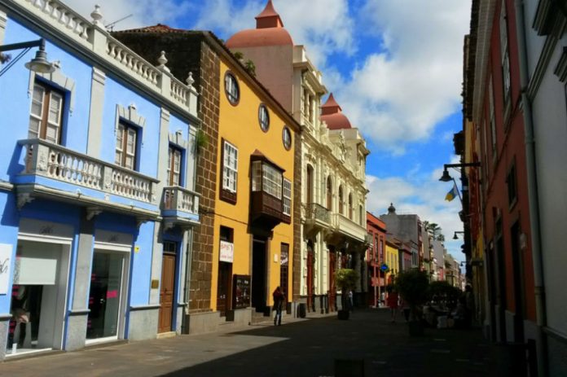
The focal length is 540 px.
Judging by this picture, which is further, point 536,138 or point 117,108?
point 117,108

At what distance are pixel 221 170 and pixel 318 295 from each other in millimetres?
14344

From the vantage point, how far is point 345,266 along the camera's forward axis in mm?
38625

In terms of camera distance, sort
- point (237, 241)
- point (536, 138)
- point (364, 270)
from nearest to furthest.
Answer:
point (536, 138), point (237, 241), point (364, 270)

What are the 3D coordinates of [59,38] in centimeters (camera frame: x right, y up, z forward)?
(-517, 345, 1232)

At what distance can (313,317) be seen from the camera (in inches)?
1092

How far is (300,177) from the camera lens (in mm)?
29172

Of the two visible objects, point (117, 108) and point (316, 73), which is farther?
point (316, 73)

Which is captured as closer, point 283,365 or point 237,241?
point 283,365

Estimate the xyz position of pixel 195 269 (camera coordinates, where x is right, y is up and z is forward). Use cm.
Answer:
(-293, -268, 1777)

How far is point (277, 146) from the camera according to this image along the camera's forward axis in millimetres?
26266

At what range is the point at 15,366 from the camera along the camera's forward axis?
33.2ft

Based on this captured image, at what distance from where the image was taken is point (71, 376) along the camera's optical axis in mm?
9359

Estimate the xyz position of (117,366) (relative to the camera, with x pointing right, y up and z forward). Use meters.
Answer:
(-3.27, -3.52, 10.56)

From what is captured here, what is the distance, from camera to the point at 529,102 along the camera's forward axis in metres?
8.49

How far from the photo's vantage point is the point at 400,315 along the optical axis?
110 feet

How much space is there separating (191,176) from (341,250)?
2183 cm

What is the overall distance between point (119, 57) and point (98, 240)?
5.02 meters

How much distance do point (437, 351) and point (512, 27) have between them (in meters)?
8.65

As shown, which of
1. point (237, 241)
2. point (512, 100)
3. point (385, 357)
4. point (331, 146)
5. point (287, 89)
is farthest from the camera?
point (331, 146)

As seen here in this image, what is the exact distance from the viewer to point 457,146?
4238 cm

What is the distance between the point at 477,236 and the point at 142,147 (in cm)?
2041

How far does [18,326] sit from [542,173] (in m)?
10.7
